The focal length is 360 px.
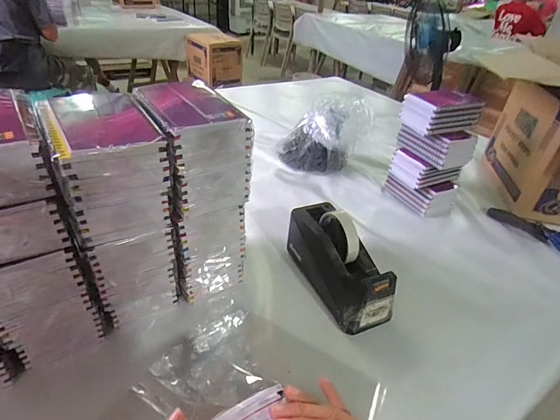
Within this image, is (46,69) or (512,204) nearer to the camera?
(512,204)

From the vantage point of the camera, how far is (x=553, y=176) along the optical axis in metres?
0.72

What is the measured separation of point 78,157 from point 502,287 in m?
0.66

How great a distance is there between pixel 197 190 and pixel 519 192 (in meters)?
0.72

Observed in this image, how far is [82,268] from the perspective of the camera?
37.8 cm

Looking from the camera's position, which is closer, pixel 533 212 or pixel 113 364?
pixel 113 364

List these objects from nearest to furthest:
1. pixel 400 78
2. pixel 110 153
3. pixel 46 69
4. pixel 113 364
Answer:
pixel 110 153 < pixel 113 364 < pixel 46 69 < pixel 400 78

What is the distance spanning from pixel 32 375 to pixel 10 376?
2.1 cm

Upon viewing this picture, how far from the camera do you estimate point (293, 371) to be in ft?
1.47

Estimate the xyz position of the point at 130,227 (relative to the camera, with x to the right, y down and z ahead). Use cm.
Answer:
(-15.9, 1.9, 38.0)

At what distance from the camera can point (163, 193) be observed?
371 millimetres

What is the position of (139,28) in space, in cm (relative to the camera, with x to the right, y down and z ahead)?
(-88.5, -114.1, 224.6)

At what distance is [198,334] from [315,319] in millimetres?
169

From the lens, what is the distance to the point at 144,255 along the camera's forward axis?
1.356ft

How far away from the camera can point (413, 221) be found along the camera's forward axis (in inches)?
28.87

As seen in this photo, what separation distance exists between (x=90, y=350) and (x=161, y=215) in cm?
21.1

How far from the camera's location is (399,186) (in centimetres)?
77.8

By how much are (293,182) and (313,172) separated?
7.0 centimetres

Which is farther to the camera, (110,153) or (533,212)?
(533,212)

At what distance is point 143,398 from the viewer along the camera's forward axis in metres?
0.41

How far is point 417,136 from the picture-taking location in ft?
2.34

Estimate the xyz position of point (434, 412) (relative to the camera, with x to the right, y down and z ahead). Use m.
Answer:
(0.185, 0.242, 0.425)

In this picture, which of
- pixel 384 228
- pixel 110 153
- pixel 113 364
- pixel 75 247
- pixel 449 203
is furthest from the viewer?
pixel 449 203
